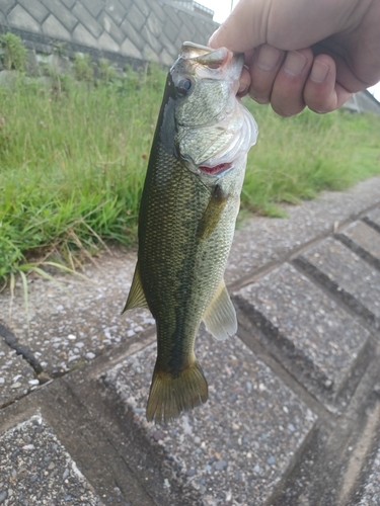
The paving block at x=304, y=331 appears at a camera distance of 4.6 ft.
The distance between the lens and the spot at pixel x=340, y=52 is 4.0 ft.
Judging by eye, the spot at pixel x=33, y=324 is 4.0 ft from the camera.
The depth at the spot at pixel x=167, y=207 is 3.2 ft.
Looking through the camera, the spot at pixel x=280, y=67 is about 3.8 ft away.
Going straight from the paving block at x=304, y=331 to the spot at pixel x=340, y=52 covers 2.0 ft.
